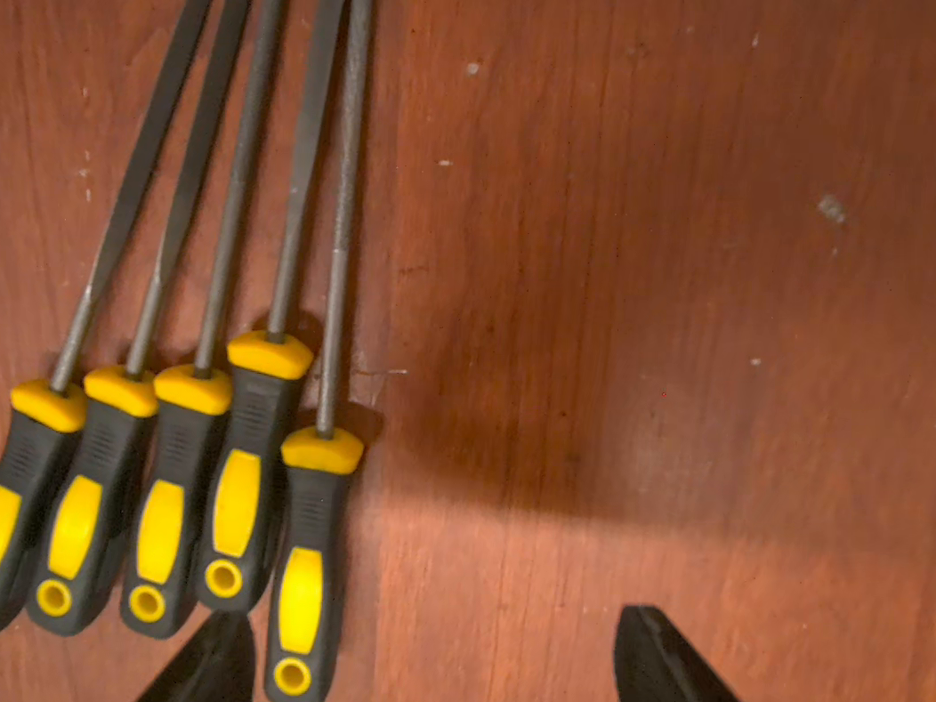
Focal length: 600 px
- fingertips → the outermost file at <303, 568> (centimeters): 5
